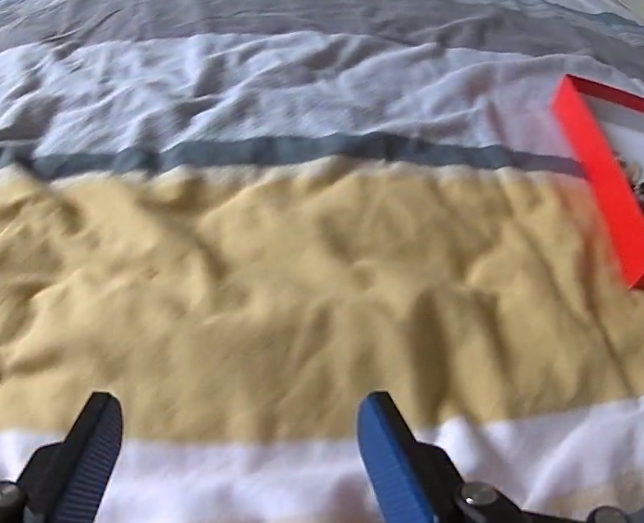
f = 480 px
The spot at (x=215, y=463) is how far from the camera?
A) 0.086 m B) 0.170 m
B)
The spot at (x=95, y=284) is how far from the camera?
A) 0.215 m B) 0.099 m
A)
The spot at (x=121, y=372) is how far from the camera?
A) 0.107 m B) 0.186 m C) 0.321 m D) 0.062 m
B)
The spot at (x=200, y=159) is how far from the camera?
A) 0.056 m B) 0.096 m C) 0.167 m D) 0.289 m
D)
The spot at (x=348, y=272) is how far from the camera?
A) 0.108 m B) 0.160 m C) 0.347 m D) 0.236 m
D)
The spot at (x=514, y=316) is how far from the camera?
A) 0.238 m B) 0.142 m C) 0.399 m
A)
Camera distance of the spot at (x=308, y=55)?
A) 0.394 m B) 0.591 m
A)
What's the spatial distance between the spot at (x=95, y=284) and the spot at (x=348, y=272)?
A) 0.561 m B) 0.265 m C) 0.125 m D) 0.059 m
C)
